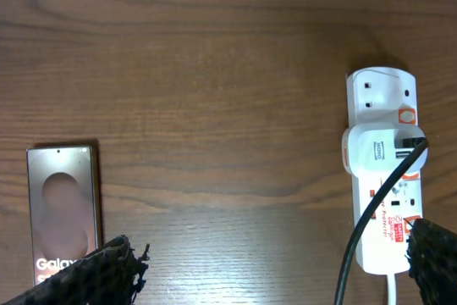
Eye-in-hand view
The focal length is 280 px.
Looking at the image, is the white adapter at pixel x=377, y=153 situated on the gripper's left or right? Right.
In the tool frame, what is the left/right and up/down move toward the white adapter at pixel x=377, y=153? 9.9 centimetres to the right, 2.8 centimetres down.
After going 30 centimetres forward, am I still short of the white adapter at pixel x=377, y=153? No.
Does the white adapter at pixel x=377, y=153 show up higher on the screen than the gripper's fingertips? Yes.
